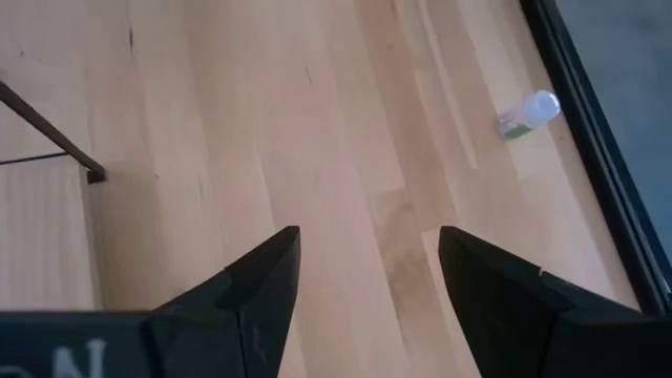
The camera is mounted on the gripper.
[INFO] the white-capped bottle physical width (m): 0.03
